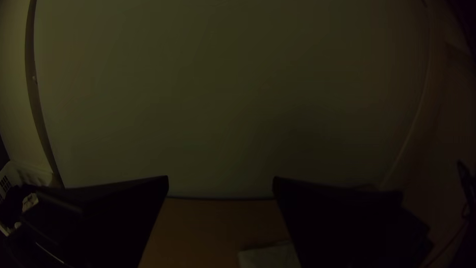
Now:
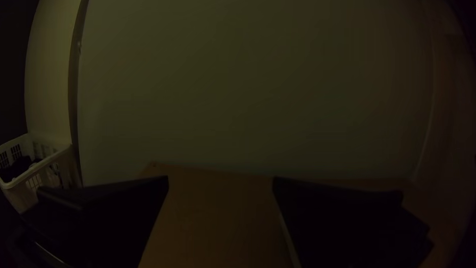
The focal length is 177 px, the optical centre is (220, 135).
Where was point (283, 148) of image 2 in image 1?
[247, 180]
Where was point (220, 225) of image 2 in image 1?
[193, 263]
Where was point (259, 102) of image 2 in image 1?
[222, 146]
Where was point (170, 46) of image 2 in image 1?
[124, 93]
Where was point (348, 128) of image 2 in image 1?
[316, 157]
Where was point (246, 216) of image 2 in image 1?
[213, 252]
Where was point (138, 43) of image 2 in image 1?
[90, 89]
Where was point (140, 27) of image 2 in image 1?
[89, 70]
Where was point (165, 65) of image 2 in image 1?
[122, 114]
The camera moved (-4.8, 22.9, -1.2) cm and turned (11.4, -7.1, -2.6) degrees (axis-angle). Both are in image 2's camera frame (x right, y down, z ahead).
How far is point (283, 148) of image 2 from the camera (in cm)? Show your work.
In image 1: (247, 180)
Lens distortion: small
Corrected for the turn = (247, 180) rotated by (-11.4, 7.1, 2.6) degrees = (270, 224)
Parallax in y = 224 - 148 = 76 px
Pixels from centre = 224 - 135 = 89 px
Depth = (focal length * move down - pixels from centre * move ahead) / parallax = (177 * 22.9 - 89 * (-1.2)) / 76 = (4053.3 - (-106.8)) / 76 = 4160.1 / 76 = 54.7 cm
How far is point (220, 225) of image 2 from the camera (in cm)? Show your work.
In image 1: (193, 263)
Lens distortion: too large to triangulate
Depth by eye: about 32.4 cm
